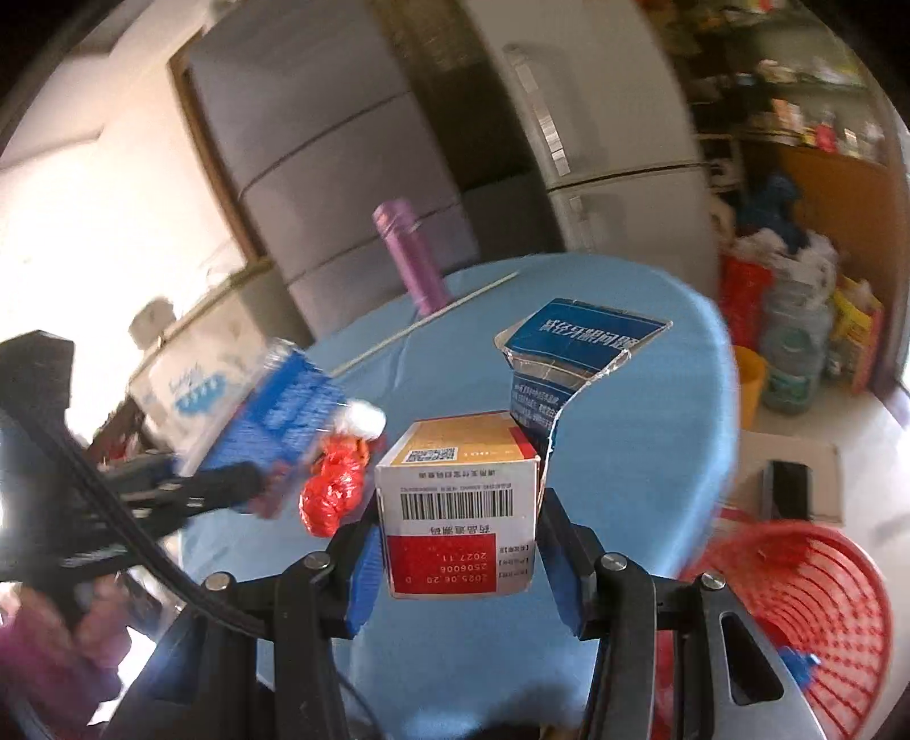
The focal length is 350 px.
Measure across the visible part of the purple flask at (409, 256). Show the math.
Physical span ≈ 6.7 cm
Endpoints: (395, 263), (429, 247)
Span in the image = √((429 − 395)² + (263 − 247)²) = 38 px
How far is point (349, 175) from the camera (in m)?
0.745
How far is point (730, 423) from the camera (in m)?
0.221
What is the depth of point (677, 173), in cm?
69.7
